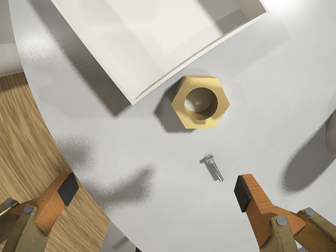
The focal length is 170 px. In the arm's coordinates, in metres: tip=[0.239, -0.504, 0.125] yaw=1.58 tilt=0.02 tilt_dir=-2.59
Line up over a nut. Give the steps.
Nut: at (204, 115)
Going straight down, the gripper lands at: (161, 125)
Offset right in the image ≈ 0.035 m
Offset up in the image ≈ 0.013 m
Image right, in the arm's axes = (cos(yaw), sin(yaw)) = (cos(1.58), sin(1.58)) = (-0.009, 1.000)
Image up, in the arm's axes = (-sin(yaw), cos(yaw)) = (-1.000, -0.009)
Move = offset right × image right + offset up × image up = 0.035 × (-0.009, 1.000) + 0.013 × (-1.000, -0.009) = (-0.013, 0.035) m
New position = tip + move = (0.239, -0.504) + (-0.013, 0.035) = (0.226, -0.469) m
Distance to move = √((-0.013)² + 0.035²) = 0.037 m
Lined up to begin with (within 0.02 m)? 0.037 ≥ 0.02, so no
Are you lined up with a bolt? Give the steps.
Bolt: at (211, 161)
Going straight down, the gripper lands at: (161, 125)
Offset right in the image ≈ 0.046 m
Offset up in the image ≈ -0.032 m
Image right, in the arm's axes = (cos(yaw), sin(yaw)) = (cos(1.58), sin(1.58)) = (-0.009, 1.000)
Image up, in the arm's axes = (-sin(yaw), cos(yaw)) = (-1.000, -0.009)
Move = offset right × image right + offset up × image up = 0.046 × (-0.009, 1.000) + (-0.032) × (-1.000, -0.009) = (0.032, 0.046) m
New position = tip + move = (0.239, -0.504) + (0.032, 0.046) = (0.271, -0.458) m
Distance to move = √(0.032² + 0.046²) = 0.056 m
Lined up (within 0.02 m)? 0.056 ≥ 0.02, so no
